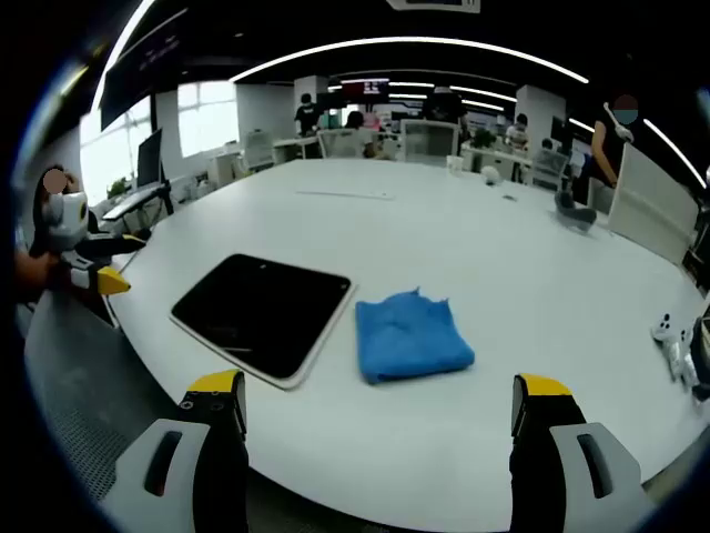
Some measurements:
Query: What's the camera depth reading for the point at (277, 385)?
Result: 0.176 m
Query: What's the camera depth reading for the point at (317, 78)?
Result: 4.808 m
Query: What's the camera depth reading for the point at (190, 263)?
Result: 0.339 m
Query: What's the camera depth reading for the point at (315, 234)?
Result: 0.412 m
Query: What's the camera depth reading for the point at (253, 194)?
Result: 0.662 m
